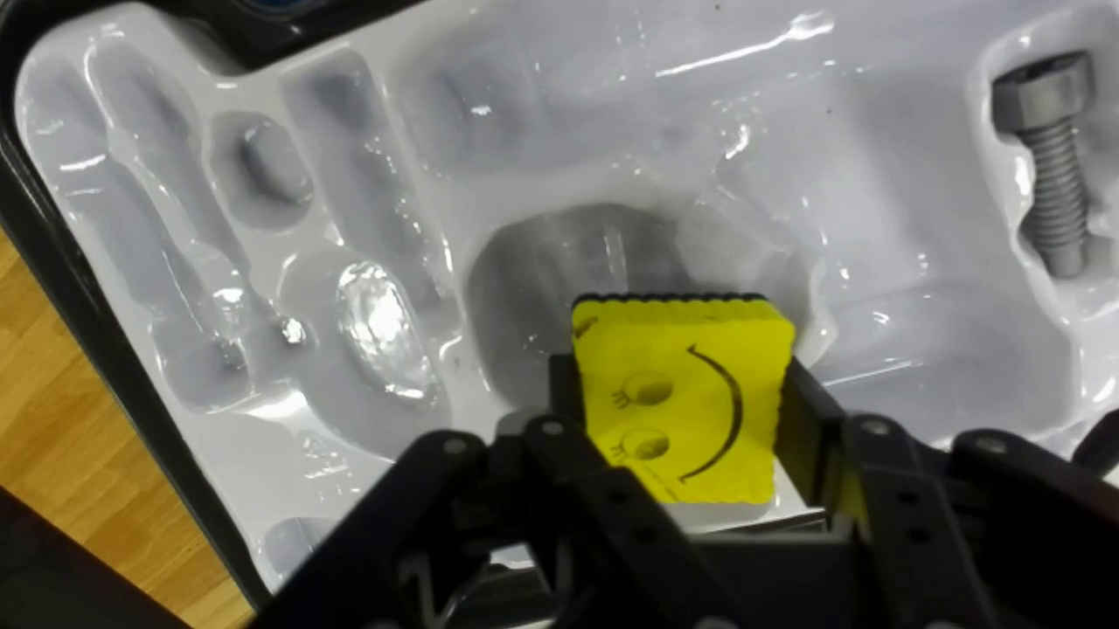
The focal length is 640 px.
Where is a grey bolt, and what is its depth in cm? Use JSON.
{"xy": [1053, 162], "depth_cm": 14.5}
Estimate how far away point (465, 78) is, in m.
0.15
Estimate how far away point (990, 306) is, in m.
0.17
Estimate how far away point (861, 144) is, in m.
0.17
